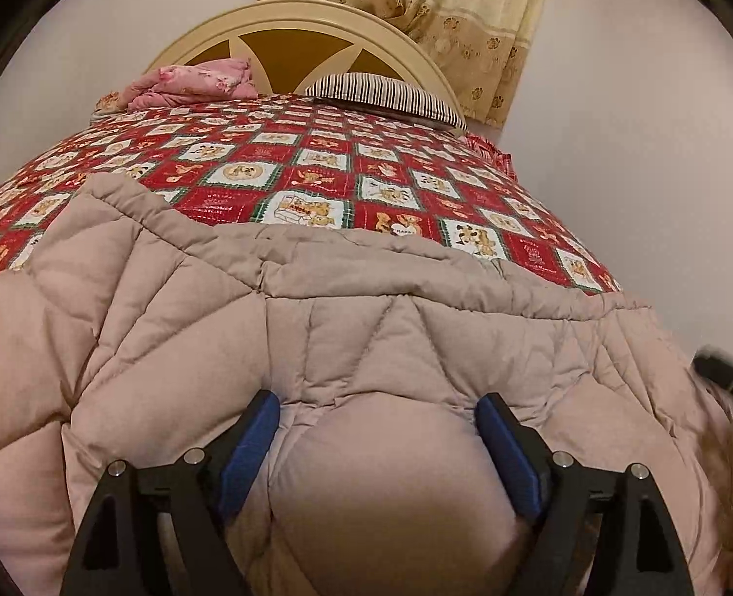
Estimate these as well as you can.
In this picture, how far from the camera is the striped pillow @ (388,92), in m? 0.92 metres
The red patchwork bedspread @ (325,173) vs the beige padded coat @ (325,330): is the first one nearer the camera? no
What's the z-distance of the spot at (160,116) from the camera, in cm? 55 centimetres
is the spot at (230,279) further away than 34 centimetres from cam no
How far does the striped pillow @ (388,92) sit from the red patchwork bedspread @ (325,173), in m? 0.84 metres
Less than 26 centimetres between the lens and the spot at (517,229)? no
